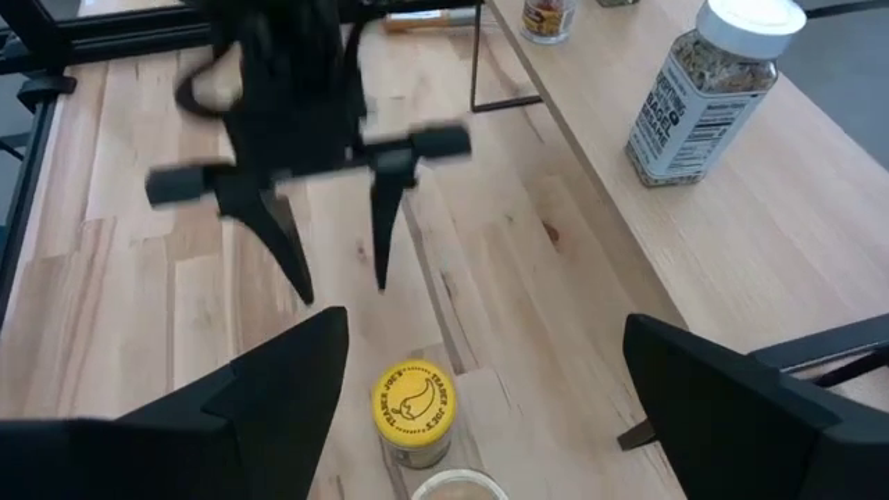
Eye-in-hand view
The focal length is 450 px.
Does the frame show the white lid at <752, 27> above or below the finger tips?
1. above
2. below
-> 1. above
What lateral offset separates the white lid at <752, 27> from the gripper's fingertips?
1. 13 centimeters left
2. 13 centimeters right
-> 2. 13 centimeters right
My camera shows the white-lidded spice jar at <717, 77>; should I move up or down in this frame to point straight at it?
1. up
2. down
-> 1. up
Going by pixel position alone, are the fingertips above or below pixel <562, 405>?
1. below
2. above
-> 2. above
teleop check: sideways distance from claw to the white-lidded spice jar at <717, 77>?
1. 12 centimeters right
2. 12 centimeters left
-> 1. 12 centimeters right
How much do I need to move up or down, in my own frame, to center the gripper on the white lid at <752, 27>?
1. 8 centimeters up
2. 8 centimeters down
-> 1. 8 centimeters up
